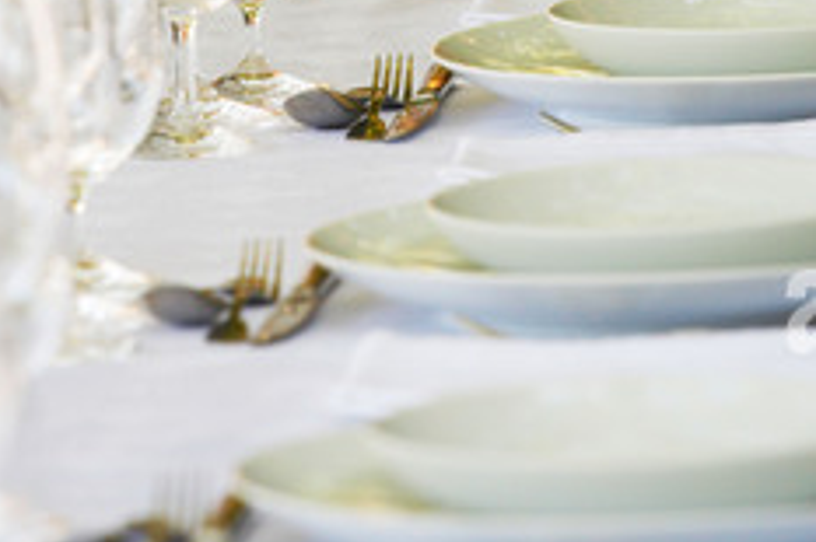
Operator: If I drew a straight line from the spot at pixel column 453, row 152 to the spot at pixel column 260, row 229, how long would it be (feet)? Answer in a sentence.
Robot: The distance is about 0.4ft.
Operator: Measure how far the silver fork at column 250, row 288 and the spot at pixel column 443, row 159 are from each other. Use feet. Tell me briefly.
Robot: Just about 0.6ft.
Operator: Estimate depth: the silver fork at column 250, row 288. Use feet. Tell me briefly.
Robot: Roughly 5.6ft from the viewpoint.
Operator: Give me the depth of the spot at pixel column 260, row 229. Use feet. Tell me briefly.
Robot: Roughly 5.8ft from the viewpoint.
Operator: What's the camera's distance to the spot at pixel column 453, row 152 (feet)? Answer in a sentence.
Robot: The depth is 6.1ft.
Operator: Guess how far the spot at pixel column 443, row 159 is from the lens. Use feet. Tell me briefly.
Robot: Around 6.1ft.
Operator: How far is the spot at pixel column 604, row 113 from where the picture was taken (feet)? Tell me briefly.
Robot: Around 6.2ft.
